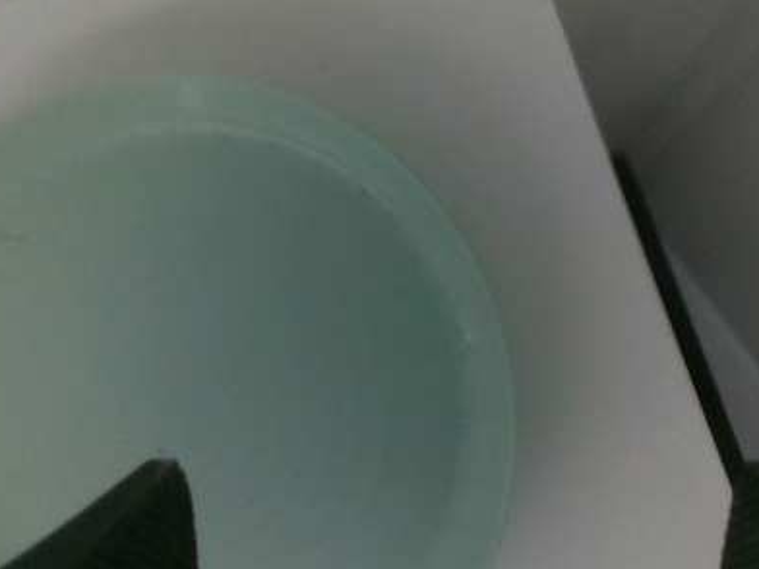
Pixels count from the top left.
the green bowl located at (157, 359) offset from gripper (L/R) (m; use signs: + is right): -0.079
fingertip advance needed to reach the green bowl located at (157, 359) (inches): 5.0
